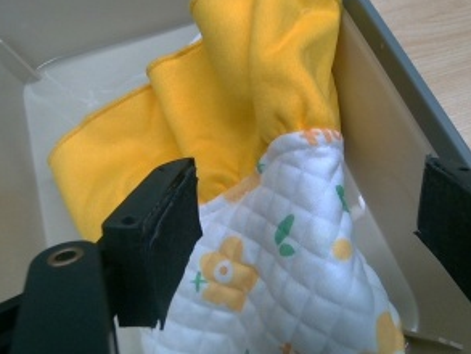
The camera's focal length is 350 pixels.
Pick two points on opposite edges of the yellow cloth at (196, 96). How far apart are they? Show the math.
Actual size ≈ 15.8 cm
Edges: (55, 175), (338, 19)
Apparent size = sqrt((338 - 55)^2 + (175 - 19)^2) = 323 px
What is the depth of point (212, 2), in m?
0.14
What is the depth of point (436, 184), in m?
0.09
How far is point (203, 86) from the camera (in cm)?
16.6
